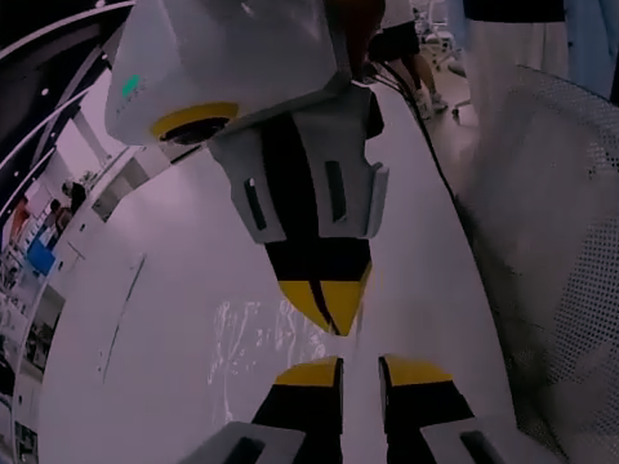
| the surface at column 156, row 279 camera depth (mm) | 439 |
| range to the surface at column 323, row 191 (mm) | 116 |
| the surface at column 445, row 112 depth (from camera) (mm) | 1882 |
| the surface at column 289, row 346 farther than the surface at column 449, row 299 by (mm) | 40 |
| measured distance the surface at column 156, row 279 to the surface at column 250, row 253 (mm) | 224 |
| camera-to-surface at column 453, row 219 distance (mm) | 259 |
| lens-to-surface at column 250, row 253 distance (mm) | 364 |
